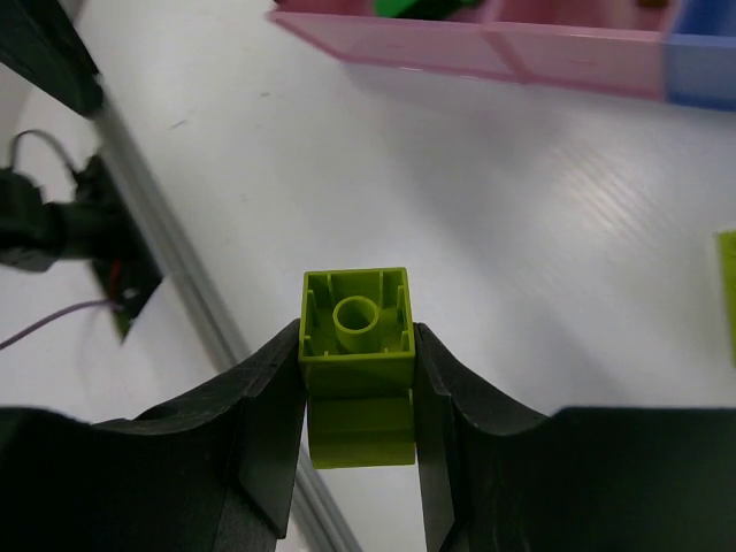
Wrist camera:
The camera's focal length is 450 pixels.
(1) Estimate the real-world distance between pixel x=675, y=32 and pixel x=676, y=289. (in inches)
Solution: A straight line from pixel x=675, y=32 to pixel x=676, y=289 would be 4.8 inches long.
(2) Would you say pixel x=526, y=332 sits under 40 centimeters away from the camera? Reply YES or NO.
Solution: YES.
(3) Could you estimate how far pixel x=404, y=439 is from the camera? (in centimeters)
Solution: Along the camera's viewing axis, pixel x=404, y=439 is 13.2 centimeters out.
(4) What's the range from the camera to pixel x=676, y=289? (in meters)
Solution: Along the camera's viewing axis, pixel x=676, y=289 is 0.229 meters out.
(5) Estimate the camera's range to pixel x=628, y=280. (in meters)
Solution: From the viewpoint of this photo, pixel x=628, y=280 is 0.240 meters away.
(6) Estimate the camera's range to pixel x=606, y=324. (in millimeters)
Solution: The estimated depth of pixel x=606, y=324 from the camera is 246 millimeters.
